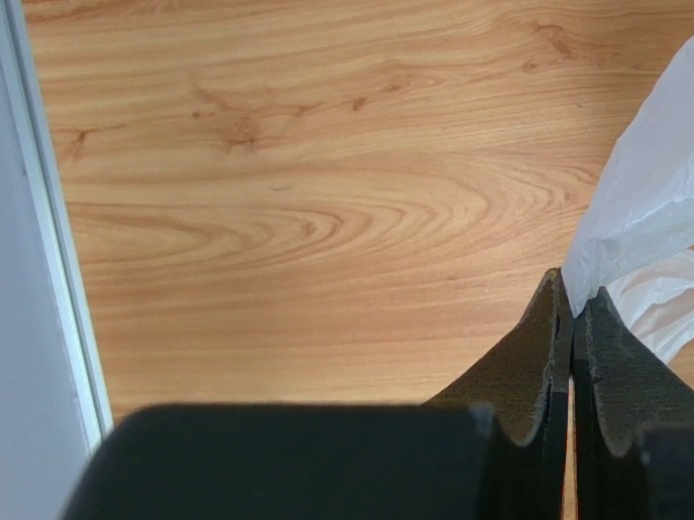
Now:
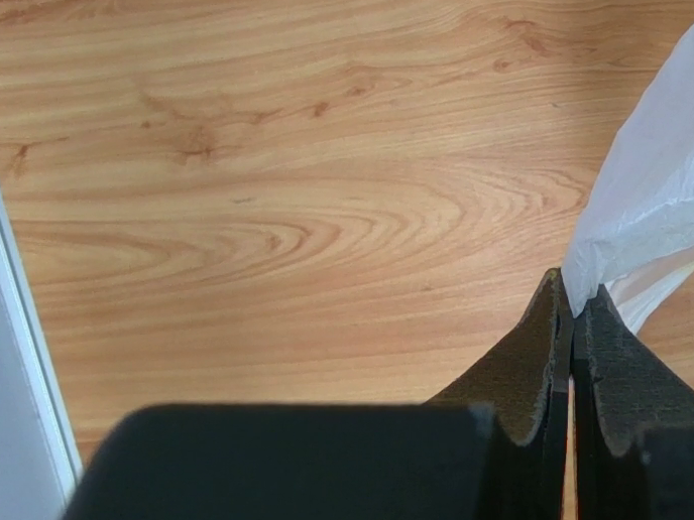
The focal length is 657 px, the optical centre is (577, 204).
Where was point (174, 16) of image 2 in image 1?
[227, 14]
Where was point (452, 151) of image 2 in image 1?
[480, 147]
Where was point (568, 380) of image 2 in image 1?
on the gripper
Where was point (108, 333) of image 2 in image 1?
[149, 312]
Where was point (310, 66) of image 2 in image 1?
[350, 63]
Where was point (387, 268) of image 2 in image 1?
[415, 257]
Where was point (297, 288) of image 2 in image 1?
[328, 274]
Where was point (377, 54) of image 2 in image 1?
[414, 54]
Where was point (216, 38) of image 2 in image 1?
[265, 36]
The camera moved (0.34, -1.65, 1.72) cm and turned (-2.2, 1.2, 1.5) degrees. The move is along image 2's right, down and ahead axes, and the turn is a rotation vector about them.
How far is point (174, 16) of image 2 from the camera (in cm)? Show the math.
In image 1: (227, 14)
Lens distortion: small
Corrected for the turn = (227, 14) rotated by (2.2, -1.2, -1.5) degrees = (200, -6)
Disparity in x = 200 - 174 = 26 px
Pixels from centre = 200 - 577 = -377 px
Depth = (focal length × move right - pixels from centre × move ahead) / disparity = (657 × 0.34 - (-377) × 1.72) / 26 = (223.38 - (-648.44)) / 26 = 871.82 / 26 = 33.5 cm
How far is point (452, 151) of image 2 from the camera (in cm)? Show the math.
In image 1: (480, 147)
Lens distortion: small
Corrected for the turn = (480, 147) rotated by (2.2, -1.2, -1.5) degrees = (464, 124)
Disparity in y = 124 - 151 = -27 px
Pixels from centre = 124 - 204 = -80 px
Depth = (focal length × move down - pixels from centre × move ahead) / disparity = (657 × (-1.65) - (-80) × 1.72) / (-27) = (-1084.05 - (-137.6)) / (-27) = -946.45 / (-27) = 35.1 cm
